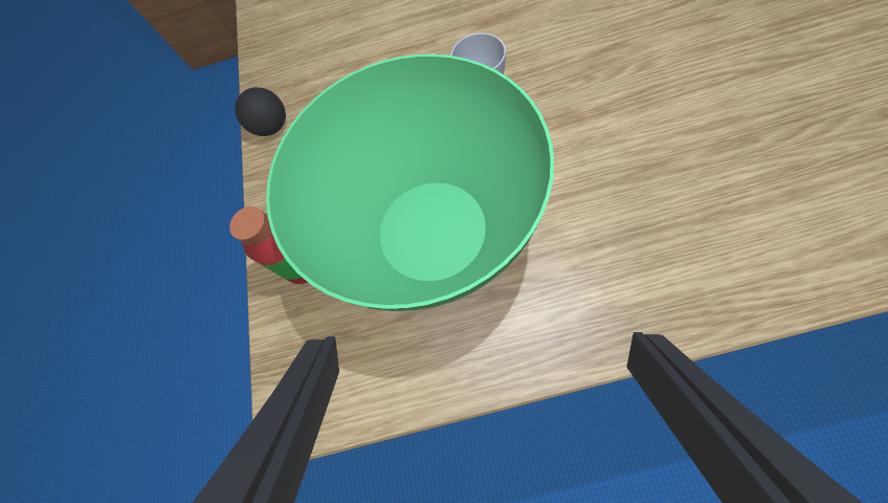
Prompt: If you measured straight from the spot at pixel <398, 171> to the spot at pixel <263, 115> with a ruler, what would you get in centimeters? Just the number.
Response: 17.0

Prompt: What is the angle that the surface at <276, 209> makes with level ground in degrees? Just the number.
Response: 82

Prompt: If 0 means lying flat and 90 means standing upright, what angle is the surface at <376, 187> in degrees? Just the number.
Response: 58

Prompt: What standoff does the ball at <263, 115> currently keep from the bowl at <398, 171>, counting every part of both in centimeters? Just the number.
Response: 13.2

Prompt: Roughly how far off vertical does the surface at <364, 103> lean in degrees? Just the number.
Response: 16

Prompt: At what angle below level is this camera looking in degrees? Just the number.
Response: 67

